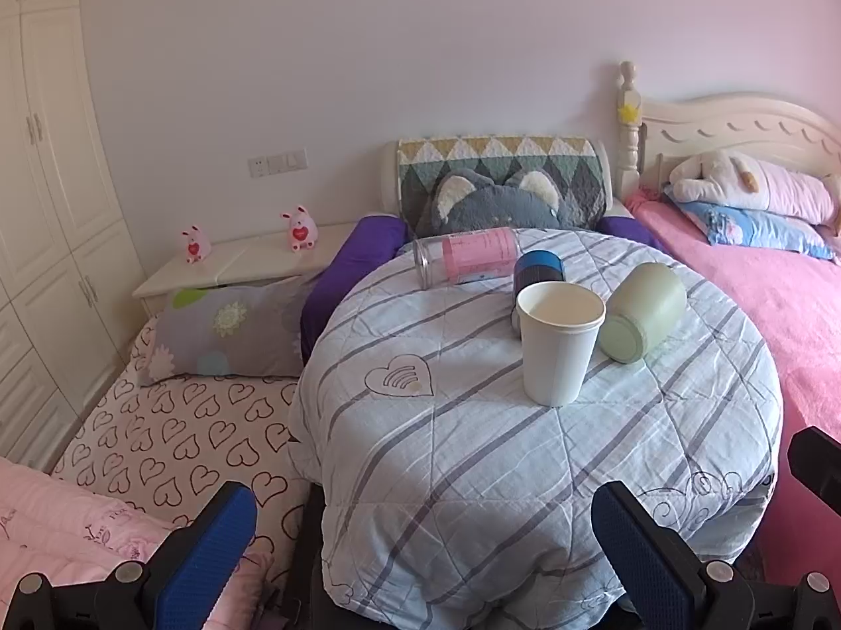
- Which of these two is further from the camera: the white paper cup located at (559, 350), the heart-print mattress located at (177, 435)?
- The heart-print mattress.
- Which of these two is further from the camera: the striped blue quilt located at (496, 461), the pink label located at (468, 256)?
- The pink label.
- Which of these two is further from the camera: the pale green cup located at (642, 310), the nightstand located at (238, 263)?
- The nightstand.
- 100 millimeters wide hole, the pink label located at (468, 256) pass or not
(yes/no)
- Yes.
